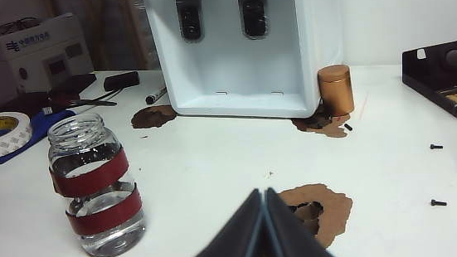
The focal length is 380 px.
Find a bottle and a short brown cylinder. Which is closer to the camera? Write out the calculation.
Bottle: pixel (88, 160), depth ≈ 32.3 cm
Short brown cylinder: pixel (333, 77), depth ≈ 53.8 cm
Comparison: 32.3 < 53.8
Closer to the camera: bottle
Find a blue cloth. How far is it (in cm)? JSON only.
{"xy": [41, 121], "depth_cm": 66.1}
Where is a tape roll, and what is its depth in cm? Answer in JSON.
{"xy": [16, 123], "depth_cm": 63.5}
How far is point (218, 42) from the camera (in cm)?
59.4
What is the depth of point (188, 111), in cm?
63.6
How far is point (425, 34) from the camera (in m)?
0.69
